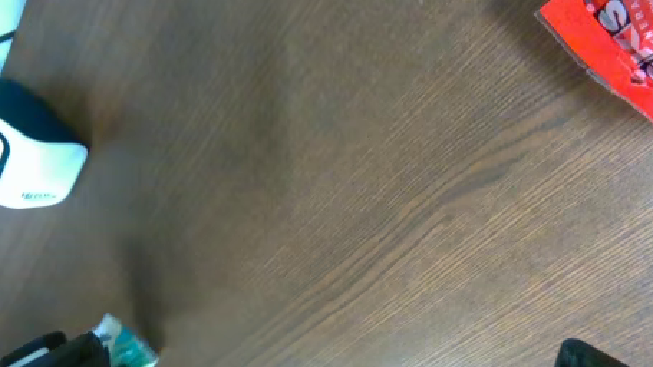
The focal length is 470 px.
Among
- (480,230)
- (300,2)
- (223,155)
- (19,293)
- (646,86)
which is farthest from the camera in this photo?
(19,293)

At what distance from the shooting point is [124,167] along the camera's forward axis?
0.443m

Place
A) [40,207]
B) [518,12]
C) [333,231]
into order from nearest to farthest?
[518,12] < [333,231] < [40,207]

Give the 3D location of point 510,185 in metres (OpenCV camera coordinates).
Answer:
(0.117, 0.001, 0.295)

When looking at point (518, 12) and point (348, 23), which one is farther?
point (348, 23)

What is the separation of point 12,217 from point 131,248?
193 millimetres

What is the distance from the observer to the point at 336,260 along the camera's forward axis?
1.188ft

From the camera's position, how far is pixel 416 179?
32.1cm

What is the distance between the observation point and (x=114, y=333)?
465 millimetres

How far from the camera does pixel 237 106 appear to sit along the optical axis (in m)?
0.372

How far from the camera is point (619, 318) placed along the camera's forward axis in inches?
11.17

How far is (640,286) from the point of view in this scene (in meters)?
0.275

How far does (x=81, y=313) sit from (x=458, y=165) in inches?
17.84

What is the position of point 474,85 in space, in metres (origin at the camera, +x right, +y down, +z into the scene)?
(0.093, -0.062, 0.292)

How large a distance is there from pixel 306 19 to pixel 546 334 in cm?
27.1

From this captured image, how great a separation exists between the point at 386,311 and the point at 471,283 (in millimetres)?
70

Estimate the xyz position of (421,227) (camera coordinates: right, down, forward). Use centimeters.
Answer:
(6.6, 3.1, 32.7)

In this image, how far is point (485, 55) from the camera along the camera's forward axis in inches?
11.24

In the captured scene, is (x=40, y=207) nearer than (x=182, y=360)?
No

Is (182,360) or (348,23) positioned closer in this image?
(348,23)

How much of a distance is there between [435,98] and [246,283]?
22.6 centimetres

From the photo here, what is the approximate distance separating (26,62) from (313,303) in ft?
1.247

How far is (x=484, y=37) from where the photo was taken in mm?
284
